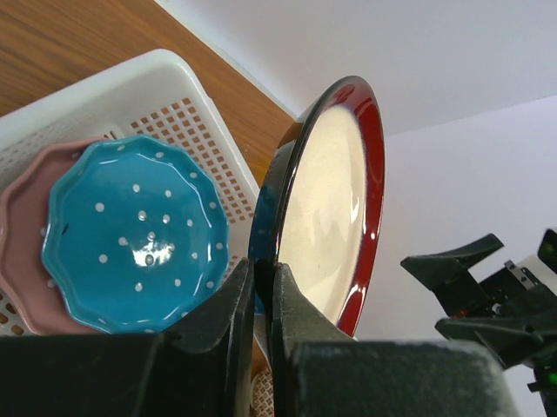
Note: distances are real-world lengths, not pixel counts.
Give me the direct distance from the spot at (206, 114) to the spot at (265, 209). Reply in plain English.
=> Close to 25.4 cm.
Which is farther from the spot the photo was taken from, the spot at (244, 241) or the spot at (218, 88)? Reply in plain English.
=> The farther one is the spot at (218, 88).
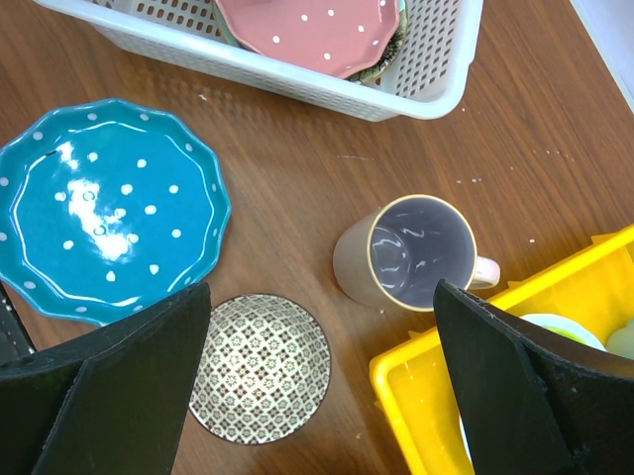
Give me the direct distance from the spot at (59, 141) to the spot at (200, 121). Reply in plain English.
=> Close to 12.3 cm.
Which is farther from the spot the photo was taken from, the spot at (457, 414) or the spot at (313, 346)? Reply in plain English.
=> The farther one is the spot at (457, 414).
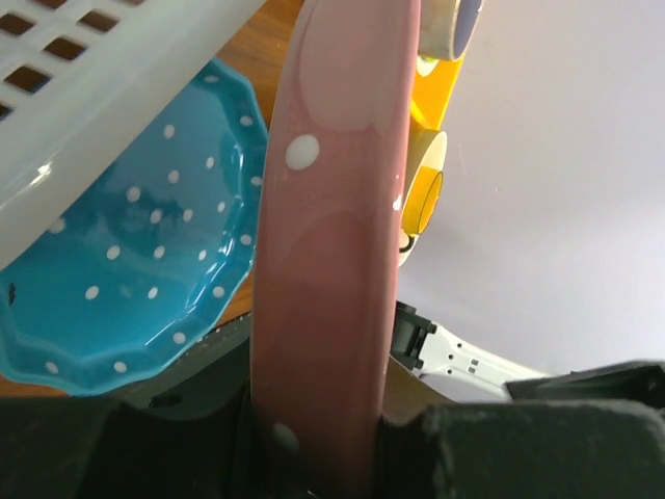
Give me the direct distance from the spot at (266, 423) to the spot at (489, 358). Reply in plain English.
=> Close to 48.3 cm.
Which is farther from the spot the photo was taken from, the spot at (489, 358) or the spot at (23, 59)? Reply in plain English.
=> The farther one is the spot at (489, 358).
